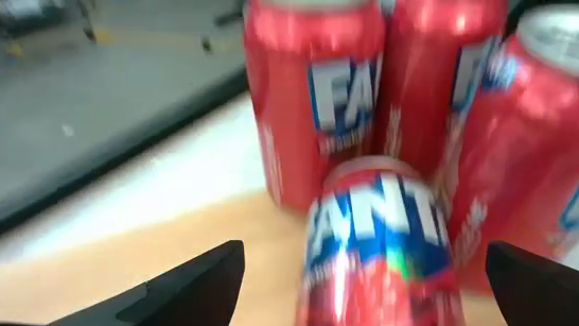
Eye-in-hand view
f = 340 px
- With 32 millimeters more along my pointing direction, would I still be short of the red can @ <313, 38>?
- yes
- In the picture from the camera on the wrist, what's the up/down difference between the red can @ <313, 38> and the gripper's direction line? Roughly is fine.
- 67 millimeters up
- Gripper needs to go left or right to reach the red can @ <313, 38>?
- left
